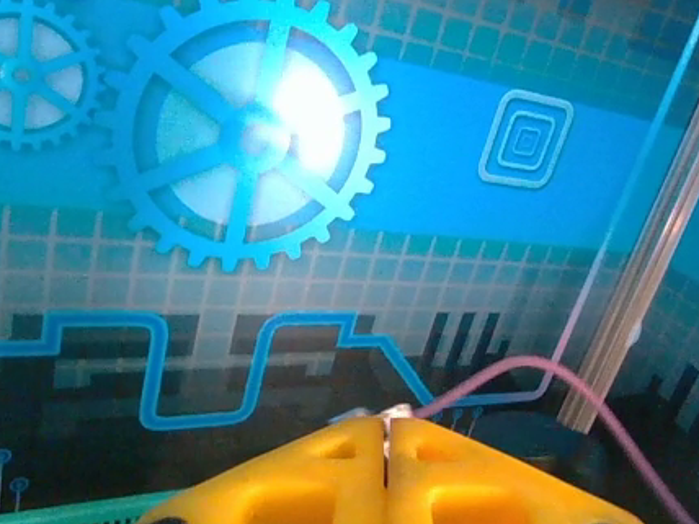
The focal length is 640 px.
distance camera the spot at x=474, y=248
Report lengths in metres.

roughly 0.793 metres

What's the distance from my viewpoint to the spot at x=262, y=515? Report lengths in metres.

roughly 0.074 metres

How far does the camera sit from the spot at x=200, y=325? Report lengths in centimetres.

roughly 68.9 centimetres

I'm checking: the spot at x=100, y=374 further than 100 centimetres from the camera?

no

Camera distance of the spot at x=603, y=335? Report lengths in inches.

roughly 37.8 inches

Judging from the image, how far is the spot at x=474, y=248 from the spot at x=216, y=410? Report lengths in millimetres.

roughly 364 millimetres

